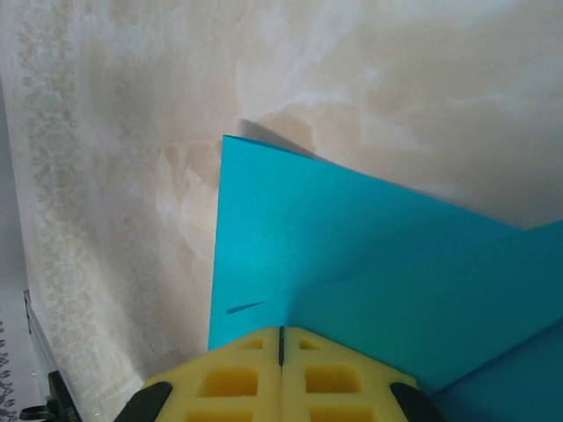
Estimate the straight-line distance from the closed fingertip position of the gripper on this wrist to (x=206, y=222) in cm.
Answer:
5.0

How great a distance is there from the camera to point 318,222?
0.081 m

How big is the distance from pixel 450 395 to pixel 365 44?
70 mm

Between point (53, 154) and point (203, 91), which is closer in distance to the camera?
point (203, 91)

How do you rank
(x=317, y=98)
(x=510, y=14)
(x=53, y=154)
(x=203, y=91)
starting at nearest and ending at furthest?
(x=510, y=14) → (x=317, y=98) → (x=203, y=91) → (x=53, y=154)

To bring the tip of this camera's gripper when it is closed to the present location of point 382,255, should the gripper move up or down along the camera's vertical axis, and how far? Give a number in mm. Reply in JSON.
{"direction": "up", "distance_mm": 27}

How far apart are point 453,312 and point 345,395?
24 millimetres

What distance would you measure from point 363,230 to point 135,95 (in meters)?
0.124

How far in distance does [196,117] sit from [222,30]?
0.029 meters

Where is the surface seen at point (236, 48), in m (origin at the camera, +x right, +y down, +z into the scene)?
(-0.013, -0.047, 0.097)

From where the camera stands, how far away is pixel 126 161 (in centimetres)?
16.7

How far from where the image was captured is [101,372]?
0.262m

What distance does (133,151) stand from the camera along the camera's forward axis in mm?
159

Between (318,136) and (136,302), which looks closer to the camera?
(318,136)

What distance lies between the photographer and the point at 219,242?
108mm

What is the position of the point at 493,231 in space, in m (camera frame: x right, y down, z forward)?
(0.034, 0.003, 0.056)

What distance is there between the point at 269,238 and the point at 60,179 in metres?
0.256

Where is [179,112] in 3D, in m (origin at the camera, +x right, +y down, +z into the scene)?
(-0.037, -0.037, 0.124)

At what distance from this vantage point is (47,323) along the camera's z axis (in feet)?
1.413

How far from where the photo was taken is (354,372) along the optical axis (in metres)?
0.069

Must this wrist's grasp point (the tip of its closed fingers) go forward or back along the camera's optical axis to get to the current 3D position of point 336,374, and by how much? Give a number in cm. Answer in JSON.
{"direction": "back", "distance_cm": 2.3}

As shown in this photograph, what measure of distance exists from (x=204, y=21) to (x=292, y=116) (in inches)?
1.93

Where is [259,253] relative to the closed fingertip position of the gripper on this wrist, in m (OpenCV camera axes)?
(-0.007, -0.025, 0.003)

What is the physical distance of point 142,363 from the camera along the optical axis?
7.45 inches

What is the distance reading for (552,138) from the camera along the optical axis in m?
0.049

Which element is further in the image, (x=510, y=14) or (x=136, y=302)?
(x=136, y=302)

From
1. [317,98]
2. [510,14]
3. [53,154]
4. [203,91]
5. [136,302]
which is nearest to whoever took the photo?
[510,14]
